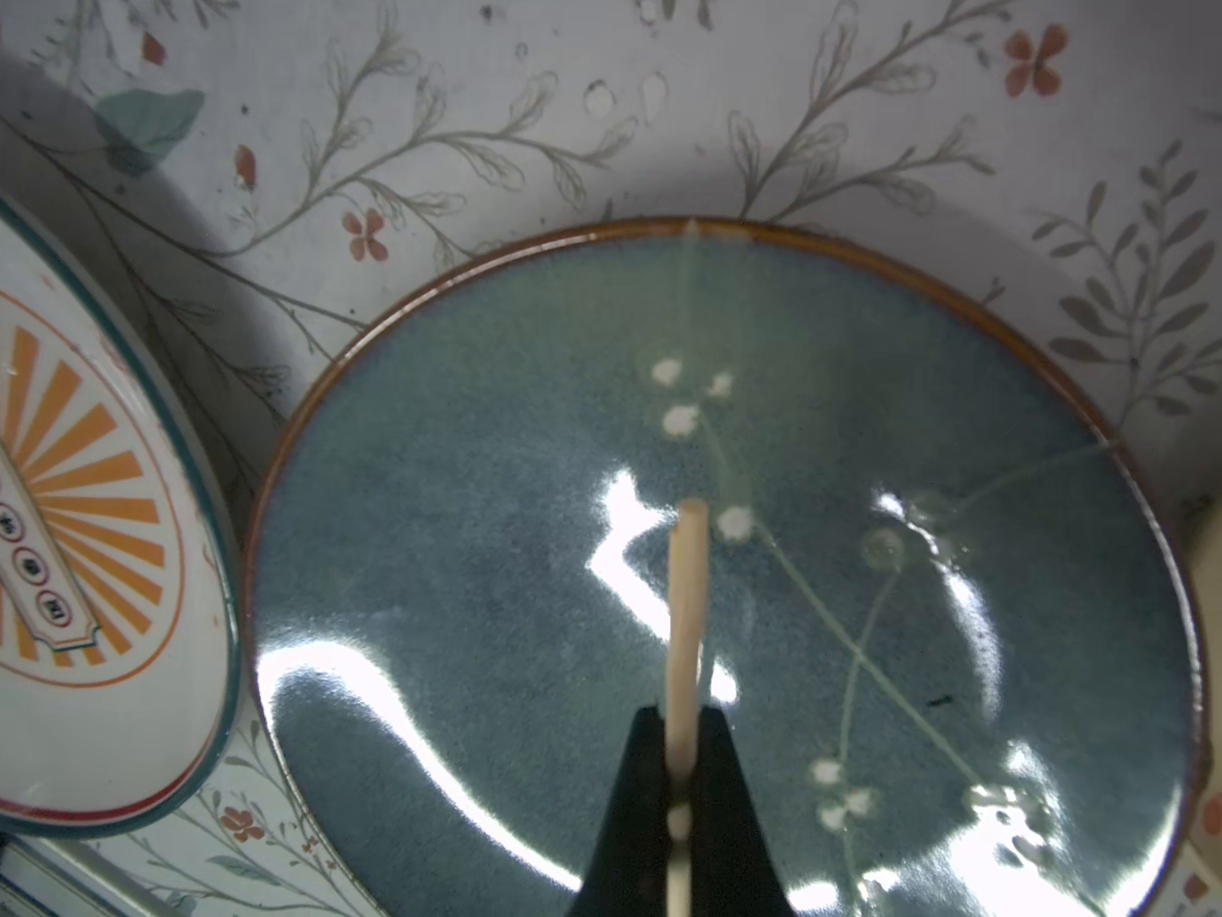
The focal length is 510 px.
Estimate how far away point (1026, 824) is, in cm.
12.1
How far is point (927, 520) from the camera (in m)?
0.110
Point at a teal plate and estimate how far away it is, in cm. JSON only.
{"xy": [953, 657], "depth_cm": 11.9}
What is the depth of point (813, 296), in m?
0.092
